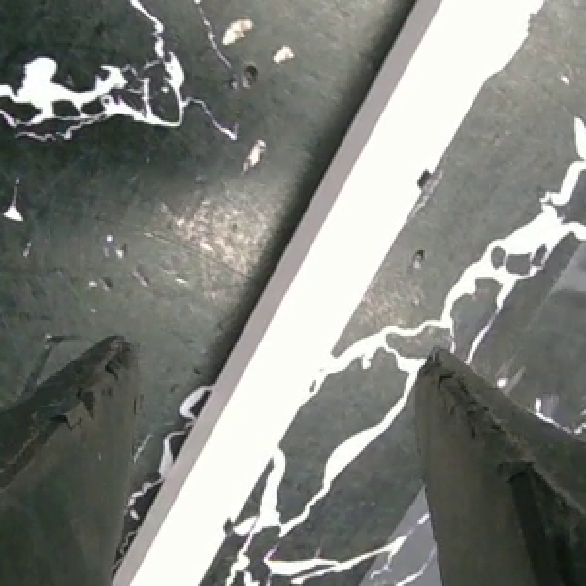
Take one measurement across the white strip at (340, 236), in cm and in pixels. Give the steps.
Actual size ~ 2.3 cm
Endpoints: (302, 216), (383, 259)
Apparent size = sqrt((383 - 302)**2 + (259 - 216)**2) = 92 px
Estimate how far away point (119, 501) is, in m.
0.134
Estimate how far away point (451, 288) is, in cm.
22.0
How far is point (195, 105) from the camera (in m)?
0.189
